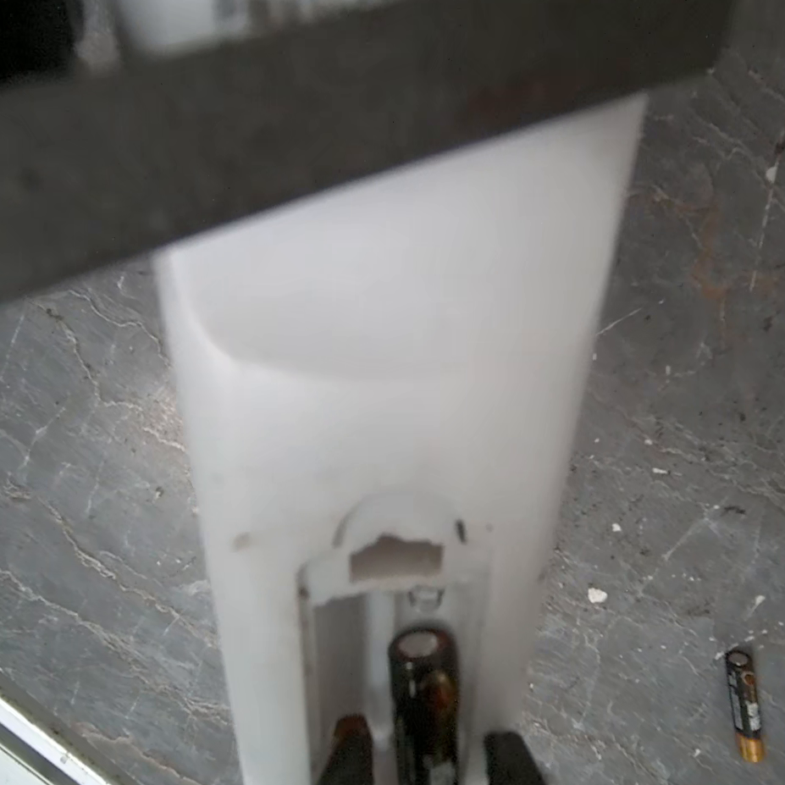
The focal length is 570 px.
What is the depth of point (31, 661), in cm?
23.2
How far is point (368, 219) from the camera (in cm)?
5.3
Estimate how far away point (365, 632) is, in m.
0.087
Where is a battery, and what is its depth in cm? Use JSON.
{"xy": [741, 668], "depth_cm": 22.5}
